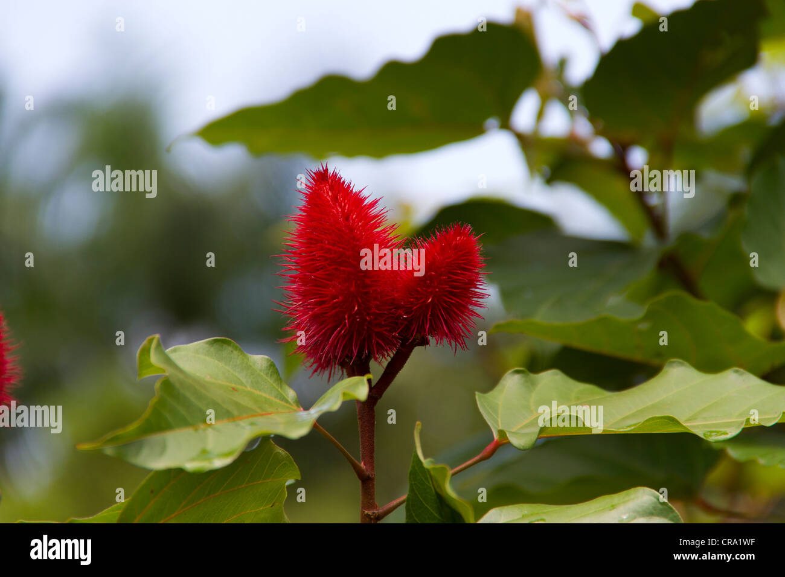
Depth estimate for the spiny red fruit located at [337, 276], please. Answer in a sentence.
It's roughly 20.1 centimetres from the lens.
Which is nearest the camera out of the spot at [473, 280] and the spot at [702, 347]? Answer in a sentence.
The spot at [473, 280] is closest.
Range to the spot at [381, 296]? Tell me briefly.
Close to 20.3 centimetres.
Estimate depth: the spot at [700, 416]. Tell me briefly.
Somewhere near 21.9 centimetres.
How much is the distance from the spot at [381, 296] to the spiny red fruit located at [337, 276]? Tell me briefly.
About 1.1 centimetres apart.
